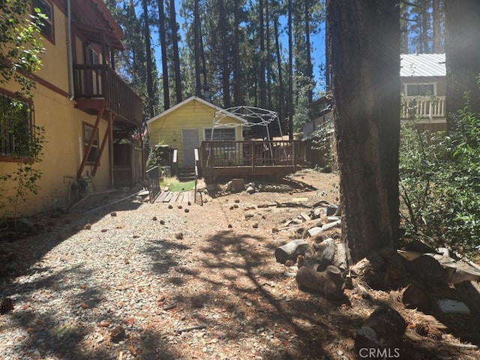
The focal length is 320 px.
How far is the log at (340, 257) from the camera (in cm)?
361.5
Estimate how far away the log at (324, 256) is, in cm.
360.5
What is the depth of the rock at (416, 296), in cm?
291.0
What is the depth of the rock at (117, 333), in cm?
232.8
